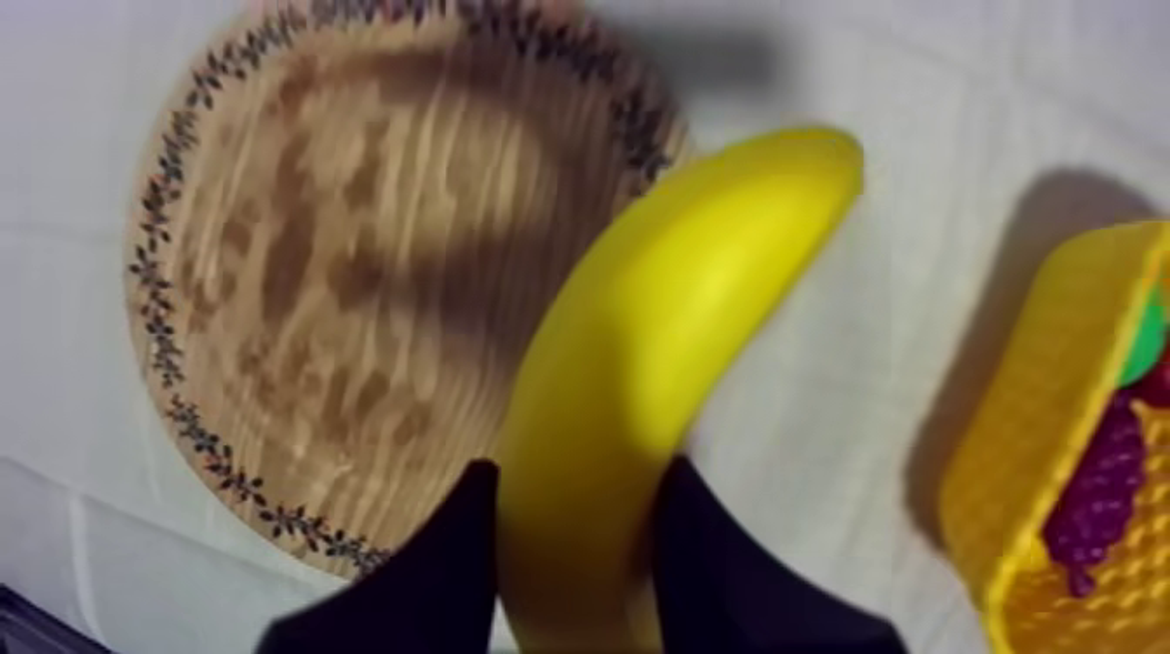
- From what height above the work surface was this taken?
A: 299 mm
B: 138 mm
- A
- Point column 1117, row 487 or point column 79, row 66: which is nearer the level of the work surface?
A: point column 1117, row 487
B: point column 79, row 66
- B
